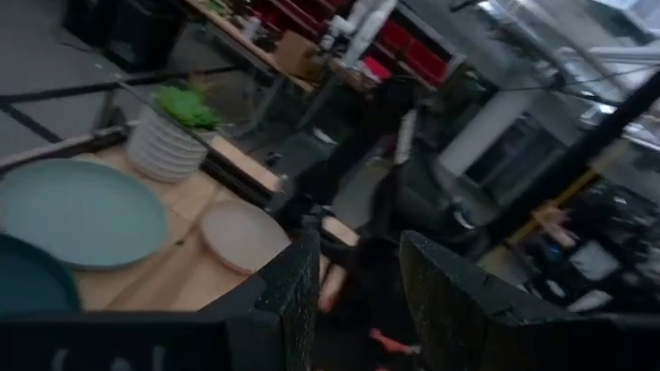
Tell me how far into the scene the surface at (384, 47) sits, measured from the camera. I need it in millimetres. Roughly is fine. Reply in plain English.
From the viewpoint of this photo, the surface at (384, 47) is 3512 mm away.

How far does the surface at (201, 169) sit from the surface at (401, 49)? I need it in millimetres. Roughly is fine. Reply in plain English.
The distance separating the surface at (401, 49) and the surface at (201, 169) is roughly 3291 mm.

Give me the direct distance from the surface at (455, 340) to the surface at (206, 61). I need it in millimetres. Roughly is fine. Reply in plain English.
The distance from the surface at (455, 340) to the surface at (206, 61) is 4083 mm.

Camera distance of the surface at (455, 340)? I need it in millimetres. Roughly is fine. Reply in plain English.
From the viewpoint of this photo, the surface at (455, 340) is 69 mm away.

